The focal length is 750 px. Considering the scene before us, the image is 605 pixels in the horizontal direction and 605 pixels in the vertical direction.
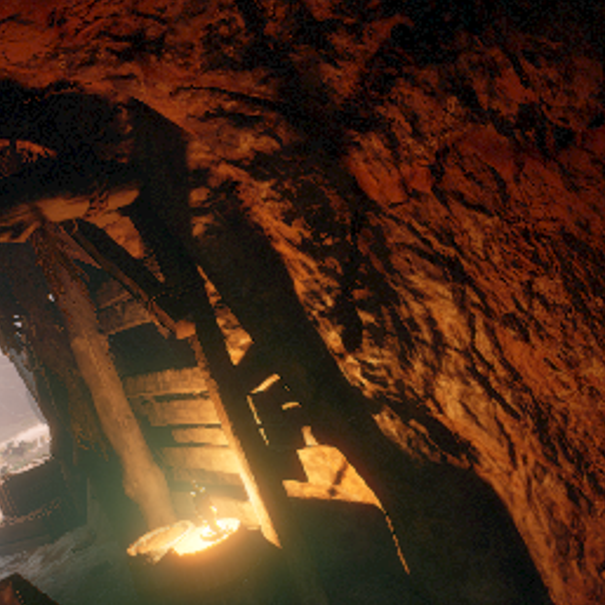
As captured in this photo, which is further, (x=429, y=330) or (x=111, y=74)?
(x=429, y=330)

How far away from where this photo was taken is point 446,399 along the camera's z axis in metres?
4.63

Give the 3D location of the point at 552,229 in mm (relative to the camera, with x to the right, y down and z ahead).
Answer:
(1128, -312, 3449)

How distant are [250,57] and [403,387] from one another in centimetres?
214

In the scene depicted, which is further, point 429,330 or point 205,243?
point 205,243

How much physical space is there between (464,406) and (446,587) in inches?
70.5

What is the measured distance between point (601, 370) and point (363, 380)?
5.71 feet

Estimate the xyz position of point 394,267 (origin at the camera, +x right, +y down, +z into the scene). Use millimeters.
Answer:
(542, -186, 4466)

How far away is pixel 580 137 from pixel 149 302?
11.0 feet

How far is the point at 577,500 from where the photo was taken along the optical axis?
4.07m

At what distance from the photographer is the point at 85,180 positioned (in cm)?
496

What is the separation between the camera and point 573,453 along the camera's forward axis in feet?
13.1

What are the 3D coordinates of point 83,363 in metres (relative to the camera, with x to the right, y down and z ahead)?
(-2.24, 0.66, 7.71)

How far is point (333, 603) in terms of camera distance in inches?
248

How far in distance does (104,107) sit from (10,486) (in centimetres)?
792

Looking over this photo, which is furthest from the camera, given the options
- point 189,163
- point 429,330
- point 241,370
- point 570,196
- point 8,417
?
point 8,417

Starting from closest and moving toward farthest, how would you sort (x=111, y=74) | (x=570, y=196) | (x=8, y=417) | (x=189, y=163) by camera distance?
(x=570, y=196) < (x=111, y=74) < (x=189, y=163) < (x=8, y=417)

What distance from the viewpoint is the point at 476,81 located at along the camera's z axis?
3.46 metres

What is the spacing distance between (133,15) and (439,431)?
2.99m

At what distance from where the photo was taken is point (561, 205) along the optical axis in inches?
132

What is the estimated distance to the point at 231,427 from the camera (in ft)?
18.5

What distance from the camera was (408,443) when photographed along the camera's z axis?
5.00 metres
